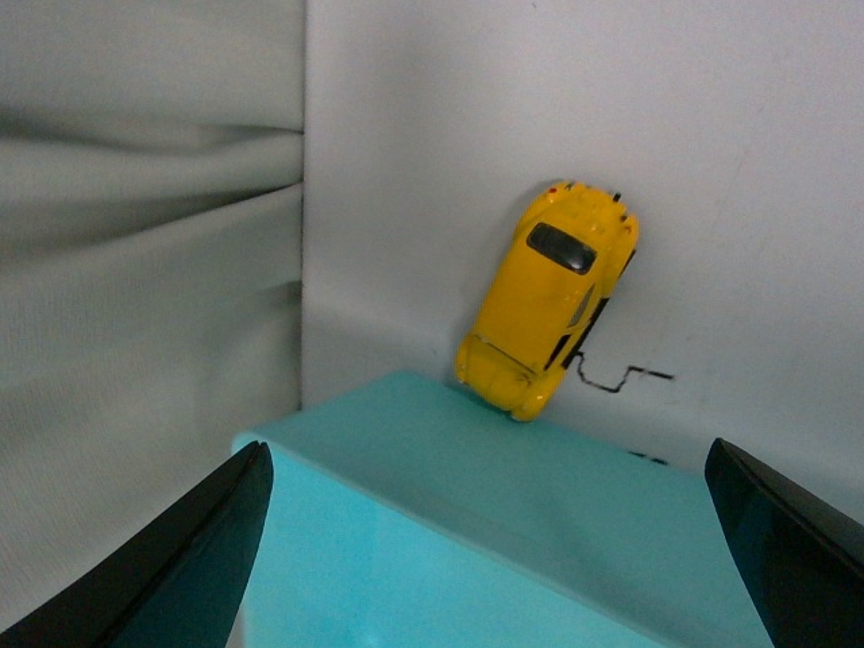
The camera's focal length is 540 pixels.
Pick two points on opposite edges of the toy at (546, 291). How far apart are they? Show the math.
True span ≈ 10.4 cm
Edges: (486, 400), (602, 191)
Span in the image = √((602 - 486)² + (400 - 191)²) = 239 px
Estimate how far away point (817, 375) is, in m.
0.206
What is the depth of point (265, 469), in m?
0.096
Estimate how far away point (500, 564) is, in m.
0.165
